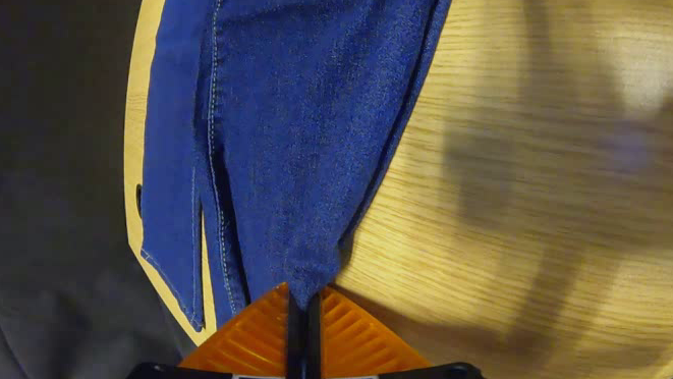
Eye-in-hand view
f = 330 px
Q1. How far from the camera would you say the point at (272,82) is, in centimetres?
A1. 15.0 cm

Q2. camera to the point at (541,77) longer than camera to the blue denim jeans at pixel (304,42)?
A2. no

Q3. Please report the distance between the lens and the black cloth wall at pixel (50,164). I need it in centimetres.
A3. 36.4 cm

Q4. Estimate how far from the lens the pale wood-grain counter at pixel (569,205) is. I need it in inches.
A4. 3.1 in

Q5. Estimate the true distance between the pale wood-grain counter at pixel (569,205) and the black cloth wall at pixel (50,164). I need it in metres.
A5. 0.589 m

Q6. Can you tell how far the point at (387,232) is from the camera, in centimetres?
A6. 12.6 cm

